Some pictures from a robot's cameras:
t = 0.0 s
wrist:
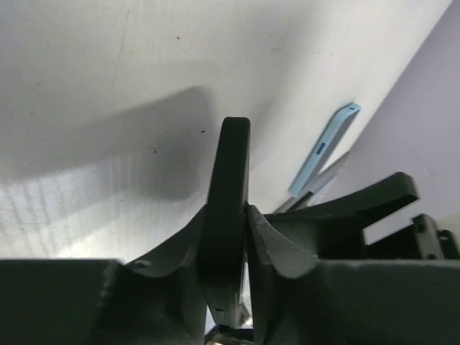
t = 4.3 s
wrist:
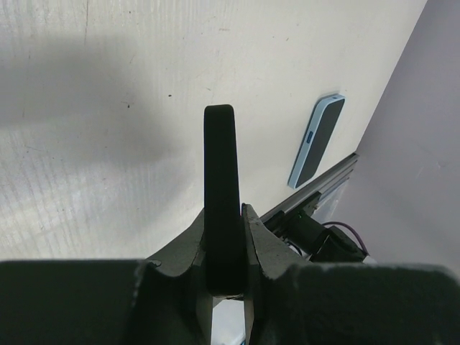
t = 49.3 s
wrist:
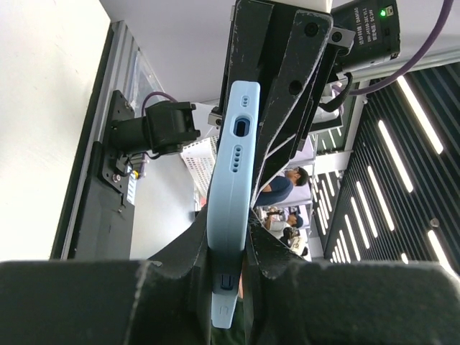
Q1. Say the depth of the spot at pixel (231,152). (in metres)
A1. 0.094 meters

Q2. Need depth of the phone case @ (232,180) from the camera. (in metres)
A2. 0.088 meters

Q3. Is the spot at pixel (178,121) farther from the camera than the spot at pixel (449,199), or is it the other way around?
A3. the spot at pixel (449,199)

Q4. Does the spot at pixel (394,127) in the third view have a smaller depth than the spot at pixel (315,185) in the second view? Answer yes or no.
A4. no

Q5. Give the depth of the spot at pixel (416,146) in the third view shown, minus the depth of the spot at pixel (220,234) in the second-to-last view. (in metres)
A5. 3.289 meters

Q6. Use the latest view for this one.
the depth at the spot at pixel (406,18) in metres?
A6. 0.679 meters

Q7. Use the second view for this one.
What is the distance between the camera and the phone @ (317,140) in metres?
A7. 0.411 meters

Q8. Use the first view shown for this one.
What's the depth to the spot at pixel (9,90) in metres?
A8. 0.072 meters

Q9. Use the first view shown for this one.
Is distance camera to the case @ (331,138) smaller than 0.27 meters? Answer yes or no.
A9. no

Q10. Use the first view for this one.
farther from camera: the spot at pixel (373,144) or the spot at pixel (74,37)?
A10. the spot at pixel (373,144)

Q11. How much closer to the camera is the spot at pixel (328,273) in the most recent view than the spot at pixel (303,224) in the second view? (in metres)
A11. 0.491 meters

